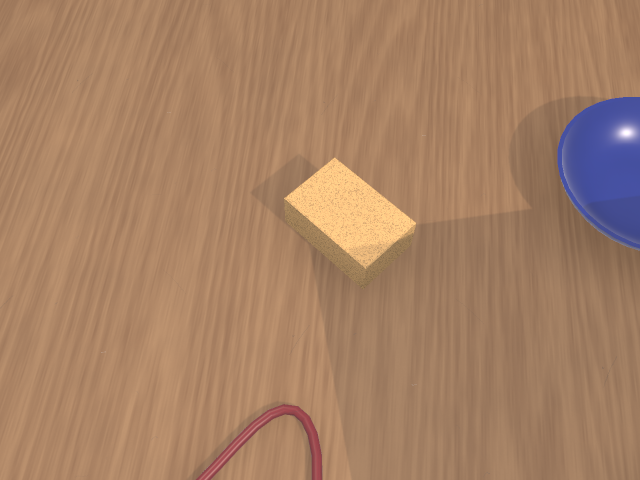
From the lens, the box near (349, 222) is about 450 mm away.
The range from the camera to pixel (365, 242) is 443 mm.
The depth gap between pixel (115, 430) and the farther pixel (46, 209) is 75 mm.
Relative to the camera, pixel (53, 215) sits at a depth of 486 mm.
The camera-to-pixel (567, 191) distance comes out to 462 mm.
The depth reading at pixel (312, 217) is 451 mm.
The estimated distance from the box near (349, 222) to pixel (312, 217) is 24 mm.
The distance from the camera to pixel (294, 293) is 458 mm.
